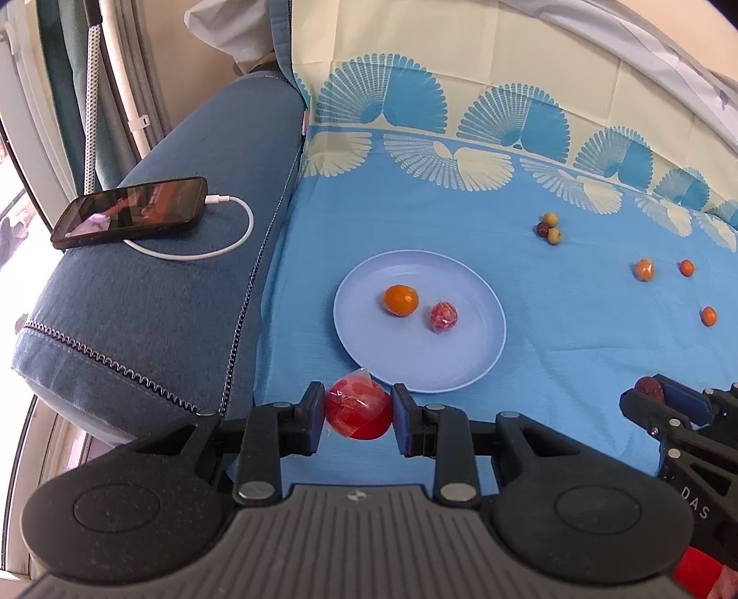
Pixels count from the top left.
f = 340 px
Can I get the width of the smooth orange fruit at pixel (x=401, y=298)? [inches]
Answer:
1.6 inches
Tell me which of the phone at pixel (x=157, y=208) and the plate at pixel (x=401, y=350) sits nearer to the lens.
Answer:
the phone
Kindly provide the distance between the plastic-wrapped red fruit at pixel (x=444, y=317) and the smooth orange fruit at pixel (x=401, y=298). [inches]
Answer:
2.1 inches
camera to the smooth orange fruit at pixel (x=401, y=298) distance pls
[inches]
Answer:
15.5 inches
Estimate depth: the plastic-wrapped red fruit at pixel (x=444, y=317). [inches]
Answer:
15.0 inches
